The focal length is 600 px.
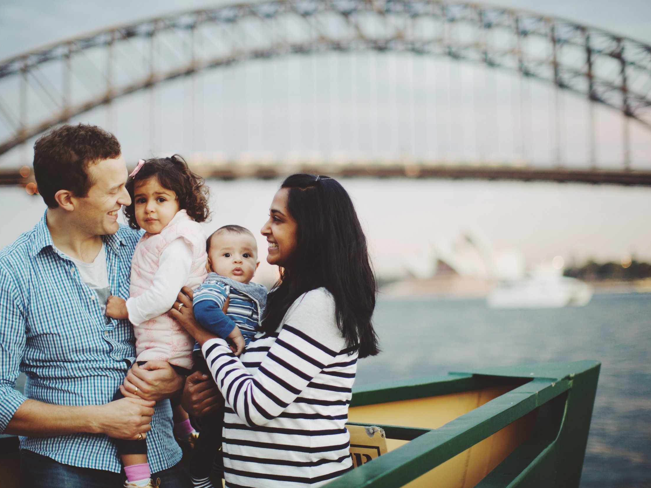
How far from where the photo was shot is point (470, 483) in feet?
7.78

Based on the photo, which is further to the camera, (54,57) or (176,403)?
(54,57)

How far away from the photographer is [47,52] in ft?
77.4

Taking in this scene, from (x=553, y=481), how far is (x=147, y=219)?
5.73ft

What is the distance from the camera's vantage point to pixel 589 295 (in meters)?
51.6

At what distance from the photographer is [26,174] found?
17.4 m

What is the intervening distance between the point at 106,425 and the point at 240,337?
1.18 ft

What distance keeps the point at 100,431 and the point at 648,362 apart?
65.1 feet

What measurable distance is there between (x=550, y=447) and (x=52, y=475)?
1642 mm

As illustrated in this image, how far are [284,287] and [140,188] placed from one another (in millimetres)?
528

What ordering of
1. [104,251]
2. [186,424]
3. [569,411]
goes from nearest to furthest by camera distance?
1. [104,251]
2. [186,424]
3. [569,411]

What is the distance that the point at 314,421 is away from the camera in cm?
129

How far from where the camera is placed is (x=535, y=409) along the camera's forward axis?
7.82ft

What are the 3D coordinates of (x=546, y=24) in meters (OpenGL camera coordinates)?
(10.68, 10.61, -29.06)

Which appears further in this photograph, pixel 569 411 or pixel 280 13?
pixel 280 13

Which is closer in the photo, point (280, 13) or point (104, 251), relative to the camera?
point (104, 251)

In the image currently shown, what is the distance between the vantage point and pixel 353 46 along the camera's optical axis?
26.8 m

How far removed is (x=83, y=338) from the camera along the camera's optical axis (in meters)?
1.41

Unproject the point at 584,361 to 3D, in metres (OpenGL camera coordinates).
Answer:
(1.24, -0.56, -2.88)

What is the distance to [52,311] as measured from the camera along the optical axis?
4.55ft

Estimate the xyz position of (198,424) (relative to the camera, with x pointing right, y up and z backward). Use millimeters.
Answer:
(-346, -494, -1639)

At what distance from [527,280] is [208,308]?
2062 inches

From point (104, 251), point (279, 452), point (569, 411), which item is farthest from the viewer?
point (569, 411)
